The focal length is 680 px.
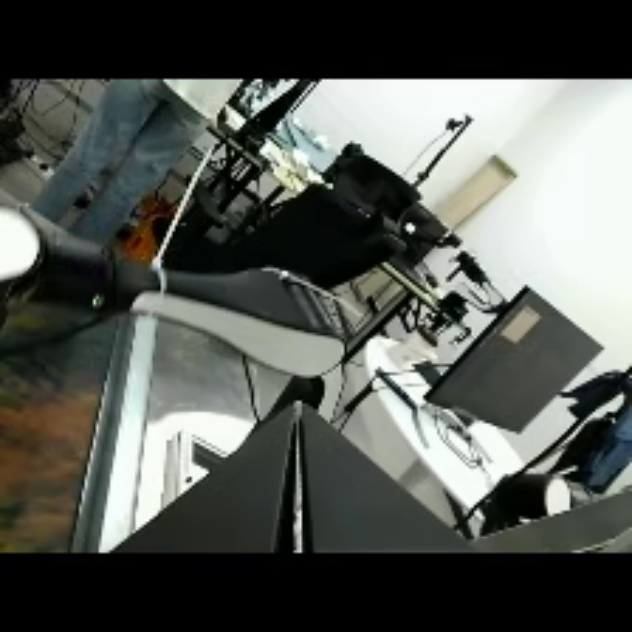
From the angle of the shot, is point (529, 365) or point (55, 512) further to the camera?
point (529, 365)

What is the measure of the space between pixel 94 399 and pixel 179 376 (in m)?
0.201

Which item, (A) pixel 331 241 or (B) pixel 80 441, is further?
(A) pixel 331 241

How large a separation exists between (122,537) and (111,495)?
0.189 ft

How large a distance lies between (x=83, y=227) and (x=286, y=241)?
3.078ft

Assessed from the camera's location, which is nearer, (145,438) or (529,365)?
(145,438)

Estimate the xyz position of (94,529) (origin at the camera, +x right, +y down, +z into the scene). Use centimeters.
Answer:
(-22.7, 23.0, 76.9)

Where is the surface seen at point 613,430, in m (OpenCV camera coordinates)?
(1.059, 0.344, 2.250)

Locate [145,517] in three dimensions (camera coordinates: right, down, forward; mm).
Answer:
(-183, 235, 832)

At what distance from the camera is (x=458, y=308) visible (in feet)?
10.242

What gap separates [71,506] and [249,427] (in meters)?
0.429

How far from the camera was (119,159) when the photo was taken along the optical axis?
2.416 meters

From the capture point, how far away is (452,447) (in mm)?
1906

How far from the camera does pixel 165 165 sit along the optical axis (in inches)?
96.05

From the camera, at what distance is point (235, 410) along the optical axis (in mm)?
1171

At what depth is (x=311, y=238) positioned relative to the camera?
1.981 metres

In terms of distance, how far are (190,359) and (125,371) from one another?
6.81 inches

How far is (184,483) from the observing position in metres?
0.906

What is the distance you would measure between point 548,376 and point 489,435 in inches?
19.56

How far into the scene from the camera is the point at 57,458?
813mm

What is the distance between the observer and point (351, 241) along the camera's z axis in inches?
77.08
